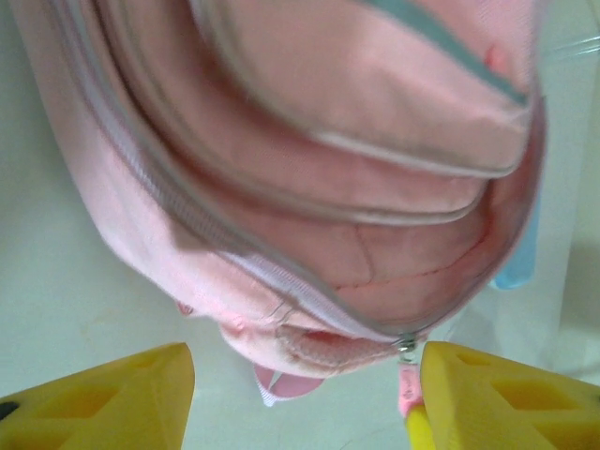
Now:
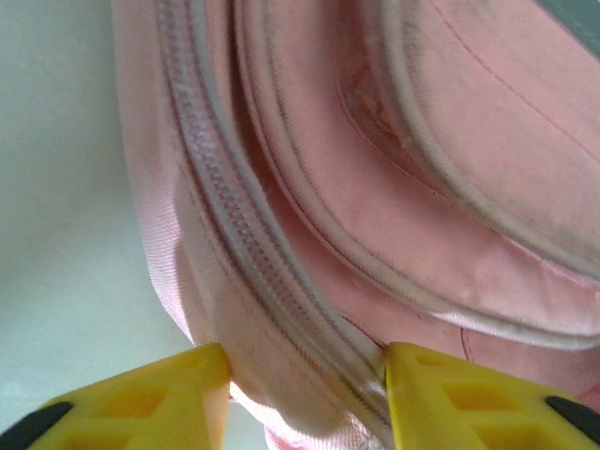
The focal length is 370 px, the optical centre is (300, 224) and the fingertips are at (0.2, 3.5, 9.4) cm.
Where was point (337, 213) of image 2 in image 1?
[224, 158]
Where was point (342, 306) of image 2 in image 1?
[256, 229]
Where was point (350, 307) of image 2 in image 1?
[262, 229]
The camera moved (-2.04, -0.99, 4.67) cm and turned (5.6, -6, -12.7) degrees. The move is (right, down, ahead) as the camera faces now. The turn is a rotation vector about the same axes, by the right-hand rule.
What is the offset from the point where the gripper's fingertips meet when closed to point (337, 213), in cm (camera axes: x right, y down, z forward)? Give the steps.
Same point in image 1: (224, 158)
Lens distortion: small
Without the rotation = (224, 158) rotated by (-5.6, 6, 12.7) degrees = (276, 185)
Parallax in x = 276 - 337 = -61 px
Pixels from centre = 276 - 300 = -24 px
Depth = (focal length · move right - pixels from centre · move ahead) / parallax = (370 · (-2.04) - (-24) · 4.67) / (-61) = (-754.8 - (-112.08)) / (-61) = -642.72 / (-61) = 10.5 cm
Right of the camera = (x - centre x) · depth / focal length = (337 - 300) · 10.5 / 370 = 1.1 cm
Down from the camera = (y - centre y) · depth / focal length = (213 - 224) · 10.5 / 370 = -0.3 cm
Offset = (right, down, depth) - fingertips = (1.1, -0.3, 10.5) - (0.2, 3.5, 9.4) = (0.9, -3.8, 1.1) cm
Between the fingers? no
